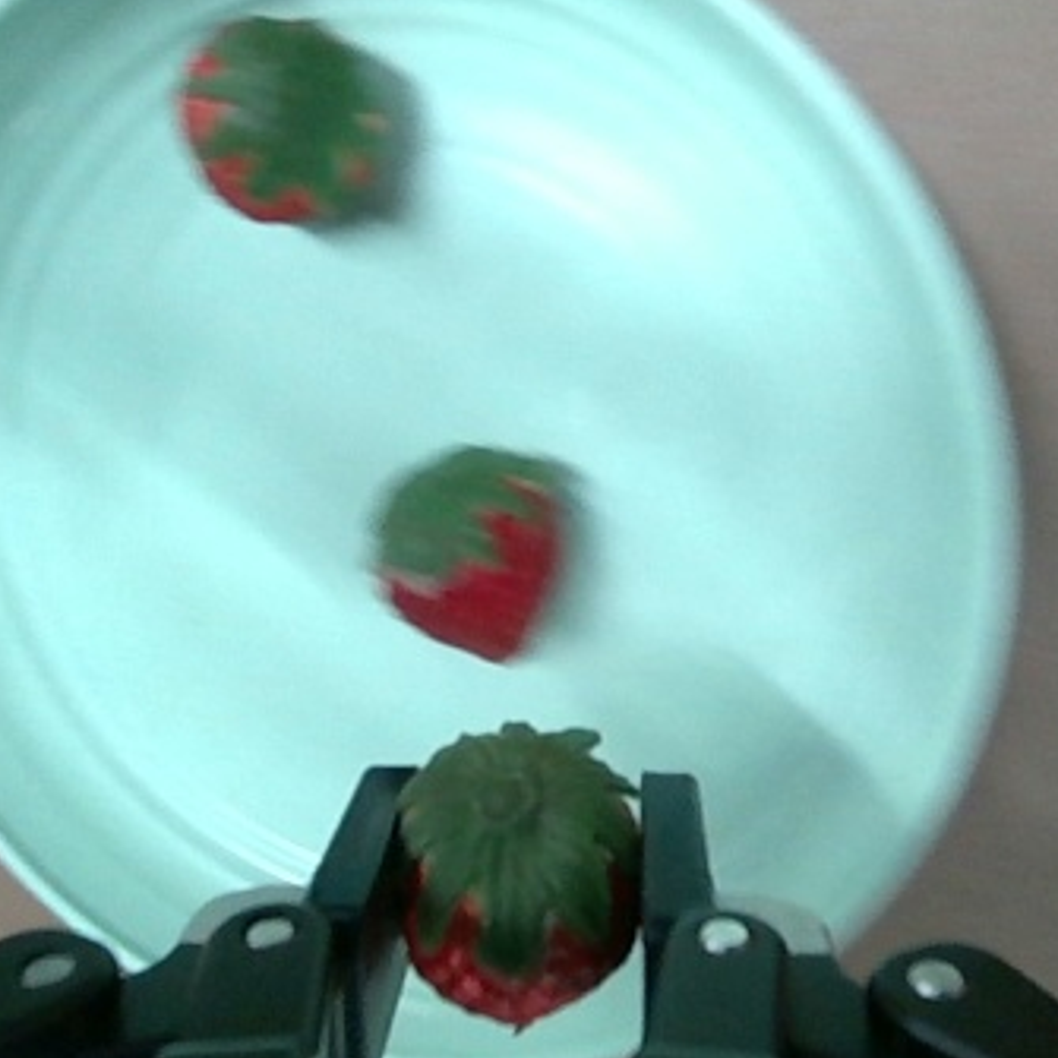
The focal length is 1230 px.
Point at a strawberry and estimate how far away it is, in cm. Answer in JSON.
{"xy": [519, 822], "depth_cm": 13.3}
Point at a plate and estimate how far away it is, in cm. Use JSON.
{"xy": [121, 412], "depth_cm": 22.0}
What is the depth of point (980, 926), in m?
0.213
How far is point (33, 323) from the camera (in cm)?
21.5
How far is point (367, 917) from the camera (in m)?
0.129
